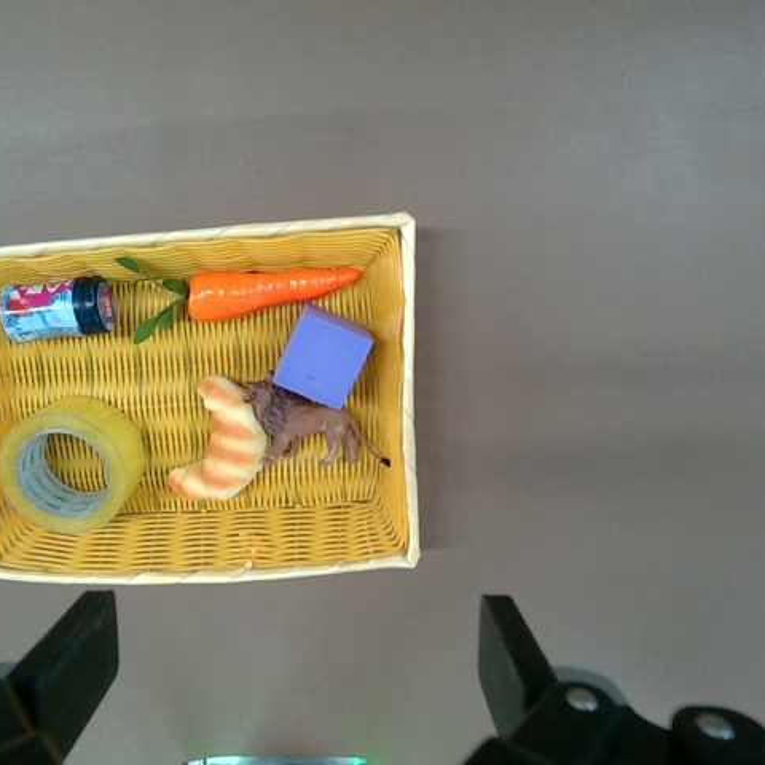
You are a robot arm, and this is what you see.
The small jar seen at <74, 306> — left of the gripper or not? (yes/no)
Yes

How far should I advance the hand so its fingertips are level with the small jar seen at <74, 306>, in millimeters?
336 millimeters

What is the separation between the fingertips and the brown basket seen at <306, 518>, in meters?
0.411 meters

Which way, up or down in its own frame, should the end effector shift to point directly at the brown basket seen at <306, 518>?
Down

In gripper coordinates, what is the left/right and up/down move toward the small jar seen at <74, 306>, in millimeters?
Left: 200 millimeters / up: 84 millimeters

